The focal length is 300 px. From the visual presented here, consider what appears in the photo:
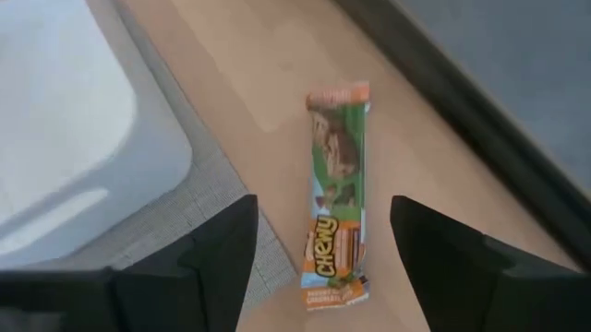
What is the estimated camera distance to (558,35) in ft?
0.69

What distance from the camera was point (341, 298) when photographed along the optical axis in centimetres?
17.4

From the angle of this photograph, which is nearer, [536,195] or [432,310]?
[432,310]

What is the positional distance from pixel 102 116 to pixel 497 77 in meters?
0.27

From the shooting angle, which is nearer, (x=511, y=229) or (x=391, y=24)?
(x=511, y=229)

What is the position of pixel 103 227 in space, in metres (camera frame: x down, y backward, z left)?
(0.038, -0.187, 0.120)

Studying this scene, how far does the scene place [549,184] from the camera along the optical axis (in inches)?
6.74

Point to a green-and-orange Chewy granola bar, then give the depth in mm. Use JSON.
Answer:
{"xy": [337, 217], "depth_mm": 183}

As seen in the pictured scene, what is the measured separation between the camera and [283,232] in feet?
0.60

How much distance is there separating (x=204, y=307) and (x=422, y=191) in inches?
6.18

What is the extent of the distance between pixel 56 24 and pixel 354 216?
0.26 m

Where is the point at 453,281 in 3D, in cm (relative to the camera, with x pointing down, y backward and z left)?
(2.7, -7.1, -3.7)

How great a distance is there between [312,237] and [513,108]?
157 mm

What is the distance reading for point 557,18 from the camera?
21.3 centimetres

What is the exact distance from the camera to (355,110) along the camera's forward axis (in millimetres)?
197

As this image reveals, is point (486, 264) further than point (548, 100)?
No

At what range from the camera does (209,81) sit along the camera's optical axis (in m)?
0.21

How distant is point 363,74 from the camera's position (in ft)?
0.68
